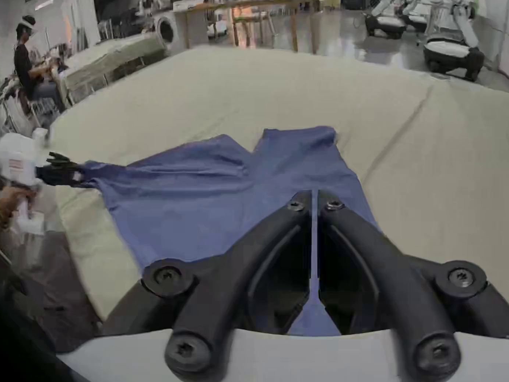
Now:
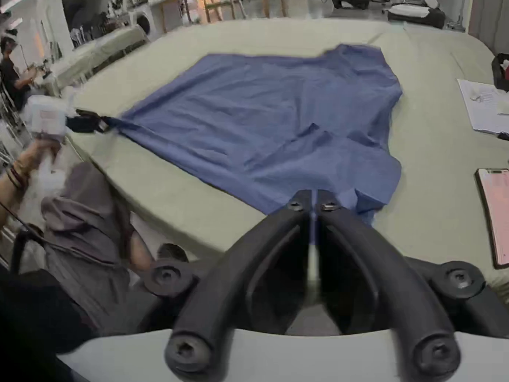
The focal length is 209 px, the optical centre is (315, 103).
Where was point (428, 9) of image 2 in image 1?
[467, 48]
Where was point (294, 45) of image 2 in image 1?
[315, 110]
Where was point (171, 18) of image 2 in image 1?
[196, 29]
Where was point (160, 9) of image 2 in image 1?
[184, 18]
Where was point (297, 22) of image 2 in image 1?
[323, 65]
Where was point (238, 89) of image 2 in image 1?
[226, 192]
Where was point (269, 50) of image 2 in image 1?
[281, 114]
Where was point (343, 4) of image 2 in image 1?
[376, 32]
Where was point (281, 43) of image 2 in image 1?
[300, 102]
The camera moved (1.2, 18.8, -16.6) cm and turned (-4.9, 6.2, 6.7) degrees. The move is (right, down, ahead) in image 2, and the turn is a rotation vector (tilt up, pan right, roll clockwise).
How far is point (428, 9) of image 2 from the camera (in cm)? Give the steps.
Same point in image 1: (467, 48)
Lens distortion: too large to triangulate
Depth by eye ~ 207.1 cm
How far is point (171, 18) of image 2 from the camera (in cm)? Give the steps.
Same point in image 1: (196, 29)
Lens distortion: too large to triangulate
Depth by eye ~ 237.2 cm
